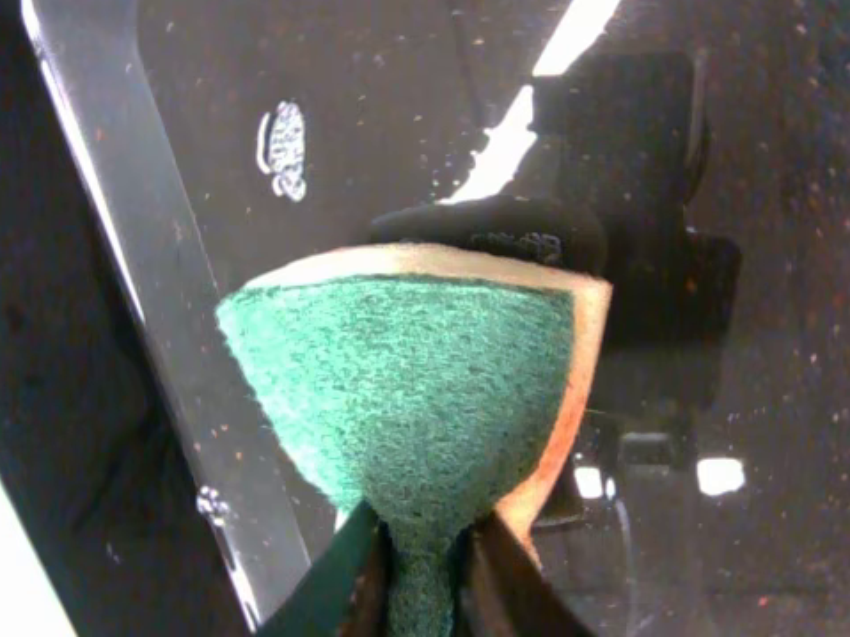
Input: wrist camera vertical offset from the gripper's centerline to the green sponge near x=410, y=407
I need it in cm. Say it as you would aloud.
Output: three centimetres up
Input: Do the fingers need to come up or go down in the wrist cam's view to aim at the glossy black tray near x=783, y=265?
Output: up
Input: lateral offset of the glossy black tray near x=783, y=265 from the gripper fingers? I need it in cm. Say it as you would aloud.
Output: six centimetres to the right
Input: Is the gripper going to be short of the glossy black tray near x=783, y=265 even after moving 1.2 centimetres in the direction it points?
Output: yes
